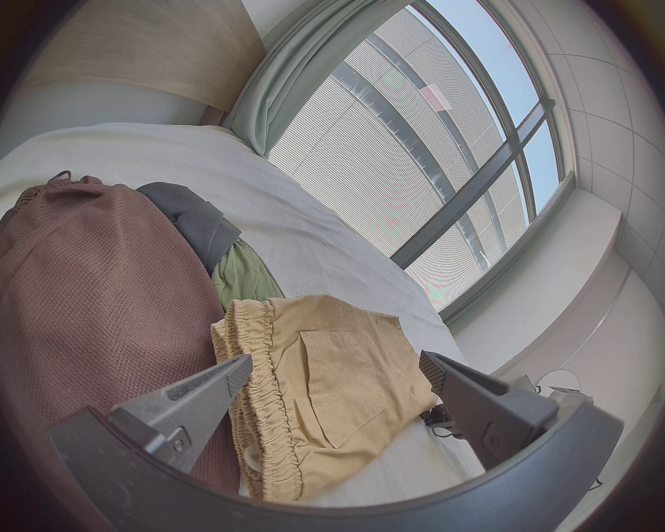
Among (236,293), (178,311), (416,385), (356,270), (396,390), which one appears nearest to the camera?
(178,311)

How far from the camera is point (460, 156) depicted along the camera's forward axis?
1065 millimetres

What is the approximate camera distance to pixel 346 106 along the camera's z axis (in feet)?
2.723

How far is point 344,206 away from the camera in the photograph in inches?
48.29

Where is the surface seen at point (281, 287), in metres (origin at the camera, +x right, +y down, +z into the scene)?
(-0.079, 0.033, 0.273)

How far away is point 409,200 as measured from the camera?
1.248 m

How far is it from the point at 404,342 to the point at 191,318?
47.0cm

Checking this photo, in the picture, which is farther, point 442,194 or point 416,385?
point 442,194

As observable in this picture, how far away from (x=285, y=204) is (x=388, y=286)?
529 mm

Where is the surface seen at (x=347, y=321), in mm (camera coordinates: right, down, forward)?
(25, 88, 278)

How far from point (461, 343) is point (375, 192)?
72.44 inches

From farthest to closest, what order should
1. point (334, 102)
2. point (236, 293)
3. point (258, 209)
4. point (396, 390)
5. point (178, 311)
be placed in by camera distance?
1. point (334, 102)
2. point (258, 209)
3. point (396, 390)
4. point (236, 293)
5. point (178, 311)

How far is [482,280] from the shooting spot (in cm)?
157.1

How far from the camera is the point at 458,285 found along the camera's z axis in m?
1.670

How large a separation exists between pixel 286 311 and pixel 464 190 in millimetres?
1653

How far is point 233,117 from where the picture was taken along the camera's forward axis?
0.681 meters

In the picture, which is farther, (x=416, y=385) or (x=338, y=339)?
(x=416, y=385)

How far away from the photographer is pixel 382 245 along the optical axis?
146.6 cm

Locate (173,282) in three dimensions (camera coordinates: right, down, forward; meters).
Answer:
(-0.133, 0.014, 0.120)

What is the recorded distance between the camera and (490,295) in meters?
1.574

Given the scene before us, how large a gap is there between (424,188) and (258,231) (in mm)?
1314

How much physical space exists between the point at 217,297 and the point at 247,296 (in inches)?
1.26

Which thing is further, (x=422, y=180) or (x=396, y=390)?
(x=422, y=180)
